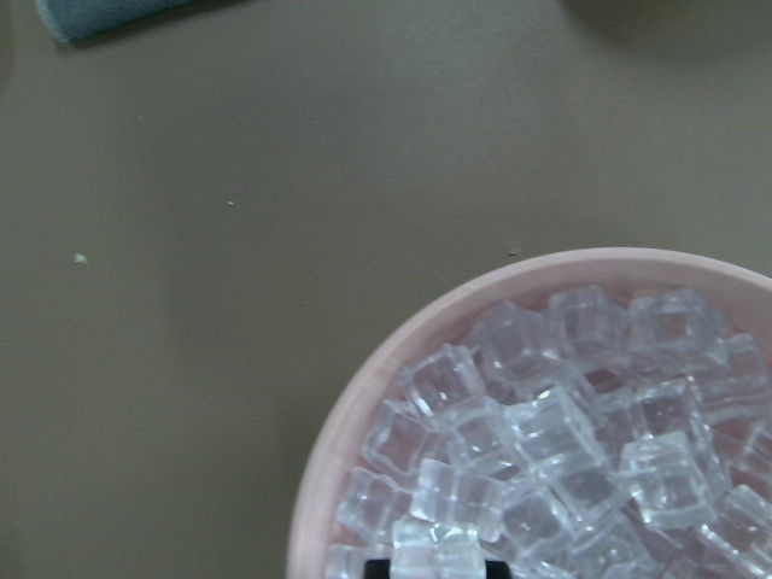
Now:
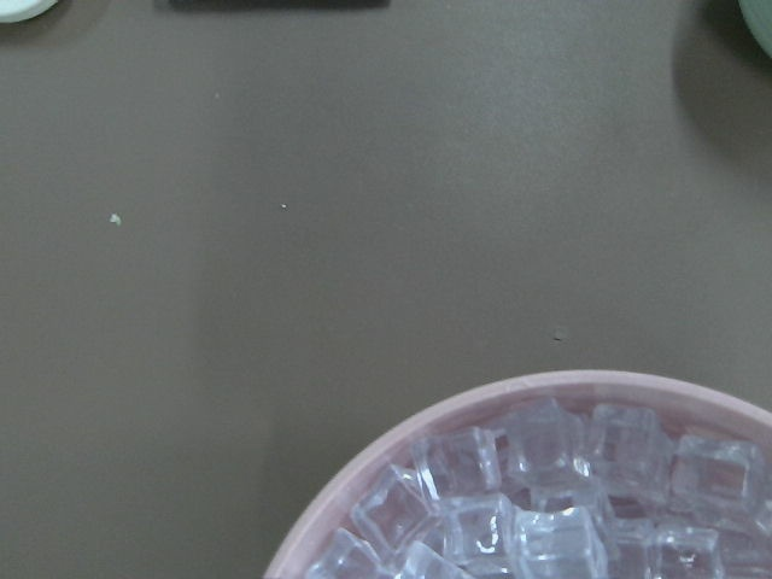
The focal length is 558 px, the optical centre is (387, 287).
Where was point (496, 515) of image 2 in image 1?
[487, 417]
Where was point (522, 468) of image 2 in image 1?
[498, 367]
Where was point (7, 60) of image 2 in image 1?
out of view
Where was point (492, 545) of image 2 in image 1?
[493, 445]
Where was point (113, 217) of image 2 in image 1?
[78, 257]
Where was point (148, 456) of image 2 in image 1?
[173, 463]
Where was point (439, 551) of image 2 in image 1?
[447, 461]
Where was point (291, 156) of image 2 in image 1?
[224, 155]
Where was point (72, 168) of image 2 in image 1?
[26, 223]
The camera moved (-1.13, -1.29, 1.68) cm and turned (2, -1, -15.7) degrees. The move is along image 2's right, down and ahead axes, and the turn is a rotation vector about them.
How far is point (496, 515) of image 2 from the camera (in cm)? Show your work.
In image 1: (487, 417)
Lens distortion: small
With the camera's turn undone = (487, 417) rotated by (-2, 1, 15.7) degrees = (456, 462)
Disparity in y = 462 - 515 = -53 px
Pixels from centre = 462 - 287 = 175 px
Depth = (focal length · move down - pixels from centre · move ahead) / disparity = (558 · (-1.29) - 175 · 1.68) / (-53) = (-719.82 - 294) / (-53) = -1013.82 / (-53) = 19.1 cm
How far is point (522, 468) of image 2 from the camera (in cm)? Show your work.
In image 1: (498, 367)
Lens distortion: small
With the camera's turn undone = (498, 367) rotated by (-2, 1, 15.7) degrees = (480, 416)
Disparity in y = 416 - 468 = -52 px
Pixels from centre = 416 - 287 = 129 px
Depth = (focal length · move down - pixels from centre · move ahead) / disparity = (558 · (-1.29) - 129 · 1.68) / (-52) = (-719.82 - 216.72) / (-52) = -936.54 / (-52) = 18.0 cm
